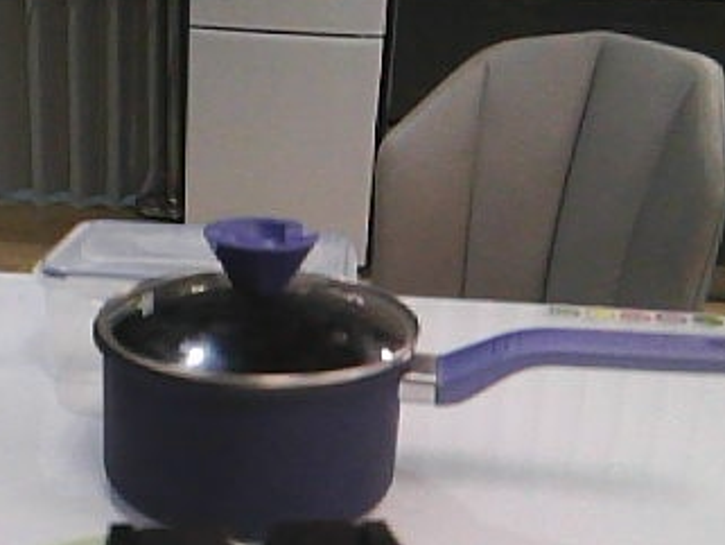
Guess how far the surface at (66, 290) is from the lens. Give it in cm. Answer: 69.8 centimetres
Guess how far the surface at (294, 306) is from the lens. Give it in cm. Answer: 59.9 centimetres
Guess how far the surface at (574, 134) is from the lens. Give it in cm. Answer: 166.3 centimetres
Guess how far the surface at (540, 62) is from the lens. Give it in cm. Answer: 167.1 centimetres
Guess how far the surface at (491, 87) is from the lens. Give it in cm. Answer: 167.4 centimetres
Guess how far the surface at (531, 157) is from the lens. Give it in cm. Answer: 166.9 centimetres
